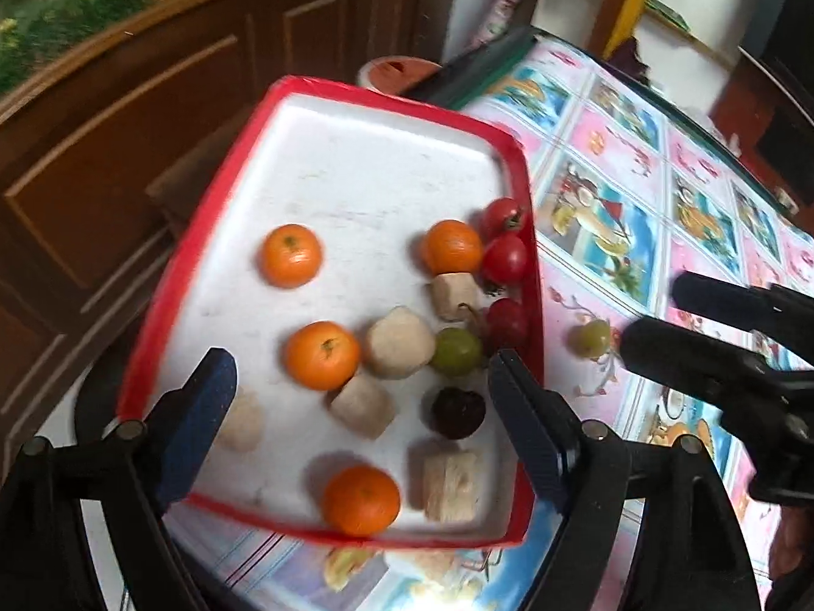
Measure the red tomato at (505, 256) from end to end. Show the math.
Physical size ≈ 3.4 cm
Edge pixels: (499, 286), (511, 232)
Size in the image = sqrt((511 - 499)^2 + (286 - 232)^2) = 55 px
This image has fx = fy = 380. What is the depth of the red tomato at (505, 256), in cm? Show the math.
Depth = focal length * physical size / size in the image = 380 * 3.4 / 55 = 23.5 cm
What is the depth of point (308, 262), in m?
0.20
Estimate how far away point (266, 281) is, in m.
0.21
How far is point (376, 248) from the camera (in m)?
0.23
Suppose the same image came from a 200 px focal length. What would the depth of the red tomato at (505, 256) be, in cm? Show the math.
Depth = focal length * physical size / size in the image = 200 * 3.4 / 55 = 12.4 cm
